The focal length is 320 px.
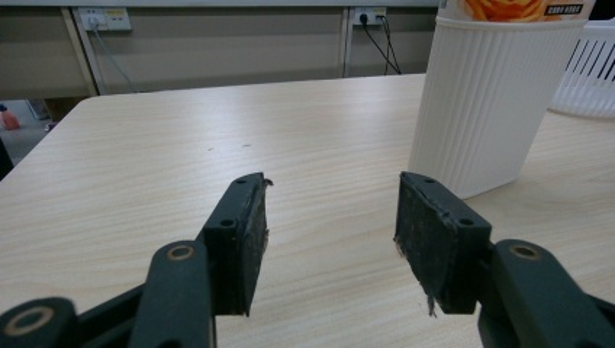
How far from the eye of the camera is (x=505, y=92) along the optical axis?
0.632 ft

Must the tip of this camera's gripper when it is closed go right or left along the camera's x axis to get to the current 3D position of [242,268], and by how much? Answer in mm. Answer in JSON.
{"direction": "left", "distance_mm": 25}

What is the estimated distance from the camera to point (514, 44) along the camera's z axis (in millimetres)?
177

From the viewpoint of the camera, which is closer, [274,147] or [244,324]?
[244,324]

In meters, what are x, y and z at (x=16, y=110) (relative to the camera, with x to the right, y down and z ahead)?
(-1.674, -0.364, 1.799)

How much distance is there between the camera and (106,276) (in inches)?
6.49

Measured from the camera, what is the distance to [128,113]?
36.8 cm

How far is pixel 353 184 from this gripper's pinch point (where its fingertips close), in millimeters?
135

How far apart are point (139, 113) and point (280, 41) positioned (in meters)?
1.287

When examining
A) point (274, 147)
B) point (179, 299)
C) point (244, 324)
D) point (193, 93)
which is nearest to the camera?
point (179, 299)

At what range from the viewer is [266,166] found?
26.8cm

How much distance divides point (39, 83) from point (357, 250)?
64.64 inches

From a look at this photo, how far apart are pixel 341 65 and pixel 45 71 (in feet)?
4.361

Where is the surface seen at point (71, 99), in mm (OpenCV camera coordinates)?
(-1152, -366, 1524)

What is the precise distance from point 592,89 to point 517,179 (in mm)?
196

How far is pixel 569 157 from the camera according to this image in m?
0.297

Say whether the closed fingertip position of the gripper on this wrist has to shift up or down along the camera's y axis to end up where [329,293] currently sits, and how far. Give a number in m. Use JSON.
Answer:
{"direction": "down", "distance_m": 0.053}

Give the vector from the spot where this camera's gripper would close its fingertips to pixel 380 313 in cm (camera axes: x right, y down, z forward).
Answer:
(2.5, 5.9, 3.6)

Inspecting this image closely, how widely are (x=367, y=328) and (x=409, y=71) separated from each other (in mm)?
1889

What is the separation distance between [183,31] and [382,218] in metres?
1.446

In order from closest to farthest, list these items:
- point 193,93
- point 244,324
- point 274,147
point 244,324
point 274,147
point 193,93

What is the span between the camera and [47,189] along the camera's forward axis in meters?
0.237

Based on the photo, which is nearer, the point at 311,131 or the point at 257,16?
the point at 311,131

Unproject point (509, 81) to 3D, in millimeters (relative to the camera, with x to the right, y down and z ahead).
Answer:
(123, -56, 190)

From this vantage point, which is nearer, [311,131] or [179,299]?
[179,299]

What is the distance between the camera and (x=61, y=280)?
0.163 m

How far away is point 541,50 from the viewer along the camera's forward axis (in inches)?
7.50
